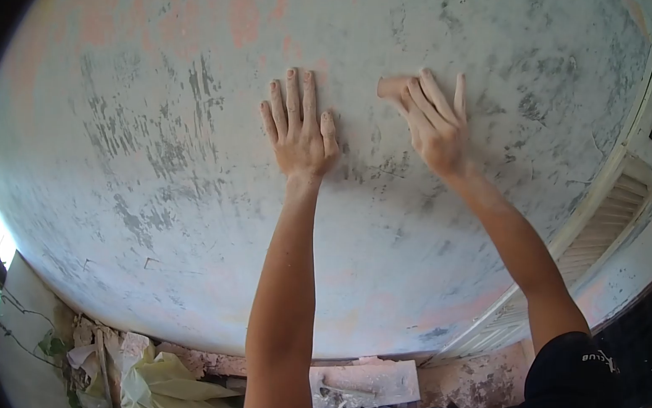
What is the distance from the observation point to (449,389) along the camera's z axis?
1.399 m

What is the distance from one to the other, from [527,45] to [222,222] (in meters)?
0.653

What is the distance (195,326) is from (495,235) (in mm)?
1183

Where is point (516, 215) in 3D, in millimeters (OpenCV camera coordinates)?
(286, 13, 313)

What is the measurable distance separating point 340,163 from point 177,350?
1605mm

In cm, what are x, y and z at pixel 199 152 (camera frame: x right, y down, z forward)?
(-21.9, -9.0, 39.9)

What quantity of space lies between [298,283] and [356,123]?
243 millimetres

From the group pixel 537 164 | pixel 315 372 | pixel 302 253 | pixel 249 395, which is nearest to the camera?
pixel 249 395

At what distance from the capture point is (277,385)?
0.663ft

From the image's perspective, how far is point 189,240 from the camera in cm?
55.6

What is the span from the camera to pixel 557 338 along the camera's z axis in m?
0.175

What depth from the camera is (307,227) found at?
0.351 m

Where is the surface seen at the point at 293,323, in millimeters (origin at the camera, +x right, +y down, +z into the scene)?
(-38, 127, 256)

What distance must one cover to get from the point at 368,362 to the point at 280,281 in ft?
4.010

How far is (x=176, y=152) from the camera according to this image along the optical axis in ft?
1.292

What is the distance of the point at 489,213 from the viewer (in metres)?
0.327

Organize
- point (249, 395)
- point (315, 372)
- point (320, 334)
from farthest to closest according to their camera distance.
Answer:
point (315, 372) > point (320, 334) > point (249, 395)

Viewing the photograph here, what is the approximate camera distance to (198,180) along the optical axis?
44.0 cm

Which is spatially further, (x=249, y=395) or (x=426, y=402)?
(x=426, y=402)

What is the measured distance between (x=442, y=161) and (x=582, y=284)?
57.25 inches

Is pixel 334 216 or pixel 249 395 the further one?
pixel 334 216

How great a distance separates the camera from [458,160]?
1.090ft
